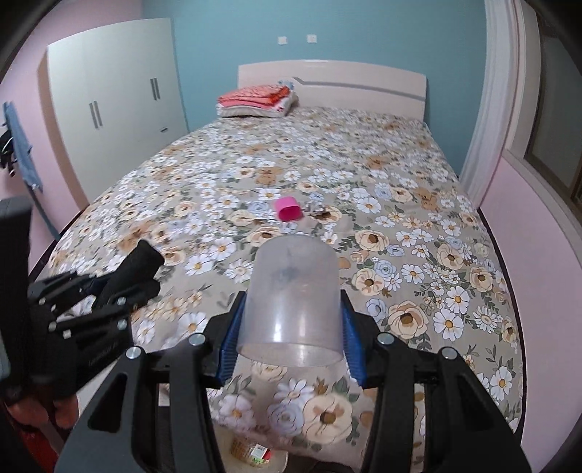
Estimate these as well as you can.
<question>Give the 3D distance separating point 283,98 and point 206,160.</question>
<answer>98.1 cm</answer>
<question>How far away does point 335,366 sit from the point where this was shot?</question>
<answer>32.8 cm</answer>
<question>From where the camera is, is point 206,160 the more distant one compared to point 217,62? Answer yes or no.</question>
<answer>no</answer>
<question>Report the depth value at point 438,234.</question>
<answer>55.5 cm</answer>
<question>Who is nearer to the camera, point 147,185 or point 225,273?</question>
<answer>point 225,273</answer>
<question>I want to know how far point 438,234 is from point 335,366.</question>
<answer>48.1 cm</answer>
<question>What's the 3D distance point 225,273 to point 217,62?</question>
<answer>238.8 cm</answer>
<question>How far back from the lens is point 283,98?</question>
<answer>152.6 cm</answer>
